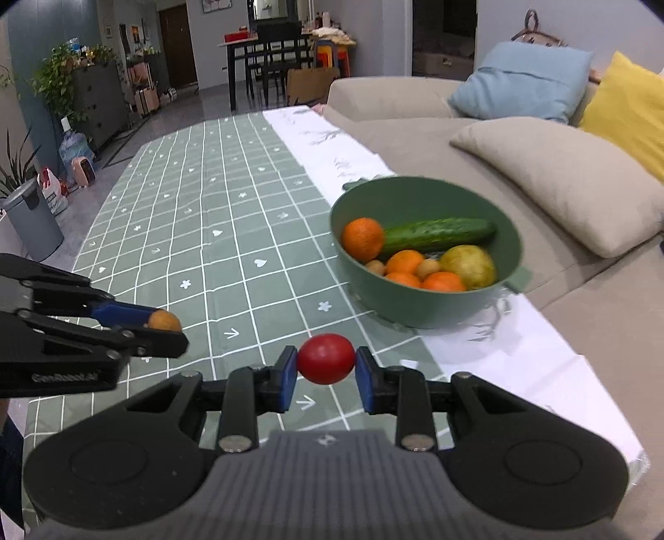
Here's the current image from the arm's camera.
What's the 3D distance the spot at pixel x=72, y=376 to the spot at pixel x=285, y=53? No need to be exact. Tell me briefly.
=> About 3541 millimetres apart.
How far off is the spot at pixel x=272, y=417 from the spot at pixel x=327, y=229? No need to be exact. Tell me briefly.
=> roughly 262 millimetres
distance from camera to the spot at pixel x=94, y=143? No need to be exact. Tell me briefly.
=> Around 2088 millimetres.
Is the spot at pixel x=327, y=229 at a shallower depth than the spot at pixel x=272, y=417?
=> no
Estimate the true distance between the spot at pixel x=94, y=143 and the spot at pixel x=251, y=23. No need to be exact. Tell me briefly.
=> It's about 3208 millimetres.
how far away is the spot at pixel x=285, y=53 from the camera in this shot
No need to be exact. Tell me briefly.
=> It's 2641 millimetres away.
From the camera's viewpoint, is the spot at pixel x=251, y=23 closer in than the spot at pixel x=72, y=376?
=> no
The spot at pixel x=210, y=156 — depth? No need to be exact. Tell me briefly.
=> 666 millimetres.
